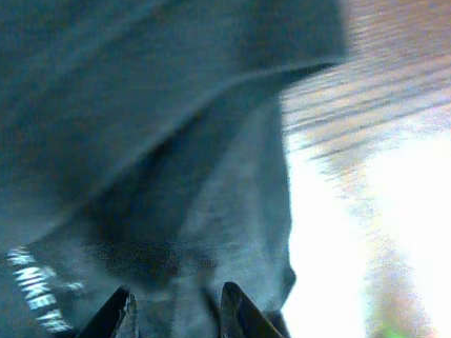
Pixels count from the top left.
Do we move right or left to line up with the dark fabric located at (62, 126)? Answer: Left
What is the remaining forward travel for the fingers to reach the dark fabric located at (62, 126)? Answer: 6.4 cm
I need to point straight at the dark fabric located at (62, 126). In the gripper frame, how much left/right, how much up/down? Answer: Left 4.9 cm and up 3.0 cm
